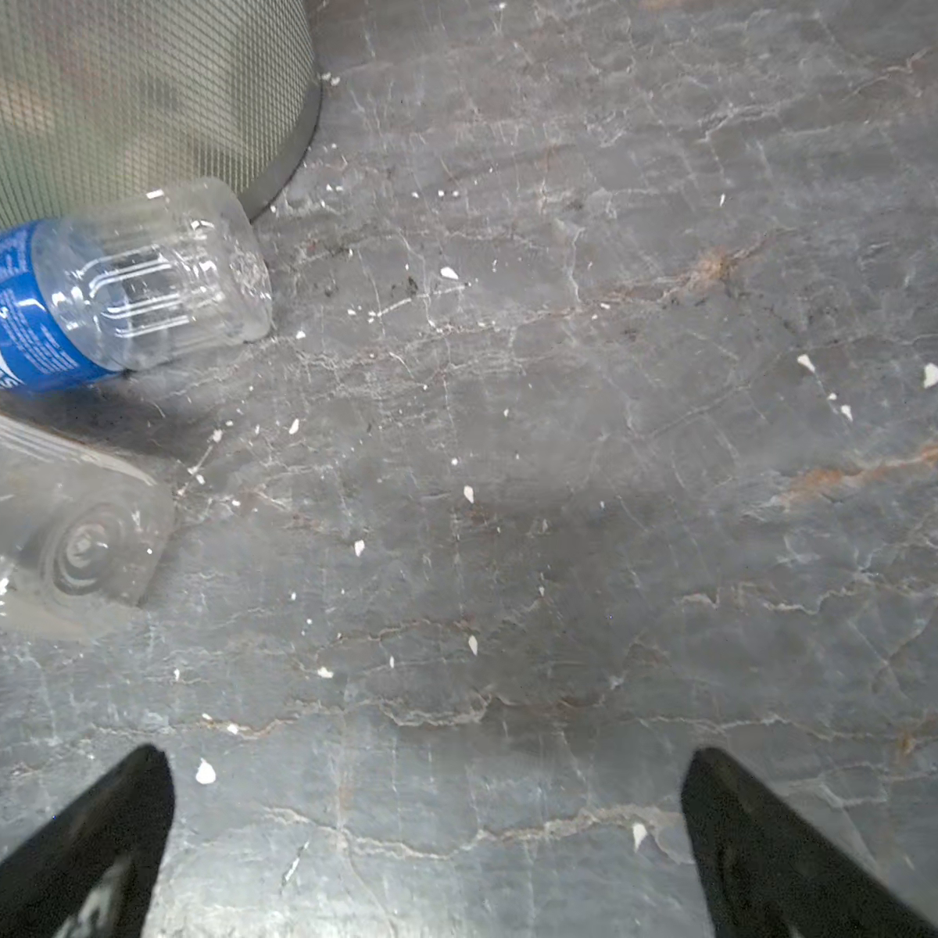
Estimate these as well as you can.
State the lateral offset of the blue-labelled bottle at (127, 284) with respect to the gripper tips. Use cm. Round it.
left: 12
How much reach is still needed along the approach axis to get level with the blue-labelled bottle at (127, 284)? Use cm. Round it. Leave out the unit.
15
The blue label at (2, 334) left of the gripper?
yes
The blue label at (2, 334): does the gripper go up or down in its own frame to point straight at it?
up
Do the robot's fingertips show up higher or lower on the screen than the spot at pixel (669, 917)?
higher
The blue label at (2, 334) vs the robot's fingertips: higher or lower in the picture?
higher
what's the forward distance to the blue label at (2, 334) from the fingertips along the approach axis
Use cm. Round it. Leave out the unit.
15
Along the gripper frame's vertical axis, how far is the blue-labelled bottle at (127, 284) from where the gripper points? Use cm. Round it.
up: 5
